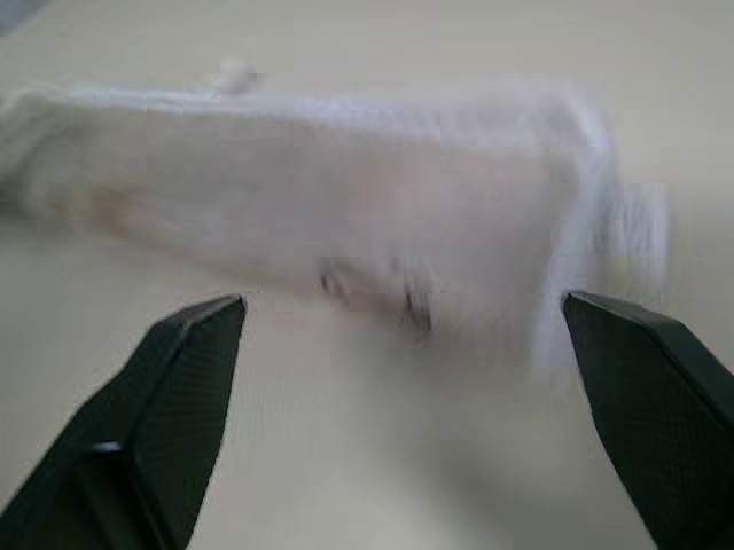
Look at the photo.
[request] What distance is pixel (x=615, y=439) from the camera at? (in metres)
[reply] 0.079 metres
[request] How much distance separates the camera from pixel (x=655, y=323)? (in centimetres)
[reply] 7.2 centimetres
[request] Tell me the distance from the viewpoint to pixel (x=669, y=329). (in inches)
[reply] 2.8 inches
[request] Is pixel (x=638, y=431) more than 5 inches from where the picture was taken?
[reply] no
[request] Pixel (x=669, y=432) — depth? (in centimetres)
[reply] 6.6 centimetres
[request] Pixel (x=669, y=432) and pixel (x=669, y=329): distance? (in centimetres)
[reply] 1.6 centimetres
